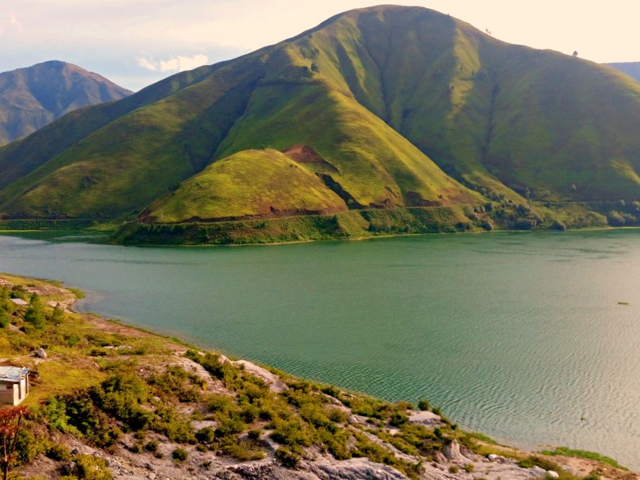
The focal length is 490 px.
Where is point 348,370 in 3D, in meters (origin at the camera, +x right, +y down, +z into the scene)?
(3.53, 16.13, 60.74)

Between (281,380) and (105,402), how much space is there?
56.5 ft

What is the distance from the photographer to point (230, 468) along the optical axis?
28852 millimetres

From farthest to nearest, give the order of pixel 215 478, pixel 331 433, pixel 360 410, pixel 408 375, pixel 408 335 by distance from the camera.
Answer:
1. pixel 408 335
2. pixel 408 375
3. pixel 360 410
4. pixel 331 433
5. pixel 215 478

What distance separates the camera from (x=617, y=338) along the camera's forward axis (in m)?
74.4

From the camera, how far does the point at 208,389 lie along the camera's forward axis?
37482 mm

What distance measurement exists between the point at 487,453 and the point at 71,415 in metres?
31.1

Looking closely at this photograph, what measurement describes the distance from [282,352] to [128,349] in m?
25.6

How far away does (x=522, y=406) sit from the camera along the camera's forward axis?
5166cm

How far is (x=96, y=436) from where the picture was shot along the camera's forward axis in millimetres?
28411

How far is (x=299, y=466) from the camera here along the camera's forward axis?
3003 centimetres

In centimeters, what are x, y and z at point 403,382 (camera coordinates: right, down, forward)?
(975, 1660, 5736)

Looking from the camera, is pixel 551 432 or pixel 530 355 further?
pixel 530 355

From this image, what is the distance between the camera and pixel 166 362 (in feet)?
129

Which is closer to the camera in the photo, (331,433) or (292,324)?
(331,433)

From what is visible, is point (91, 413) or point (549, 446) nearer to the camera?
point (91, 413)

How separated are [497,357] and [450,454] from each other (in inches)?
1218

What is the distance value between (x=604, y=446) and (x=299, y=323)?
4581cm

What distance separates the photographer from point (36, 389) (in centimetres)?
2975

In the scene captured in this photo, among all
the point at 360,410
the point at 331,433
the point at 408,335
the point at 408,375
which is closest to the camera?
the point at 331,433

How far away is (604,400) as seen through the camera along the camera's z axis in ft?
174

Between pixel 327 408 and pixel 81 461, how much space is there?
2029 centimetres

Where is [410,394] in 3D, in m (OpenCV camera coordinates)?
(10.01, 16.98, 53.99)
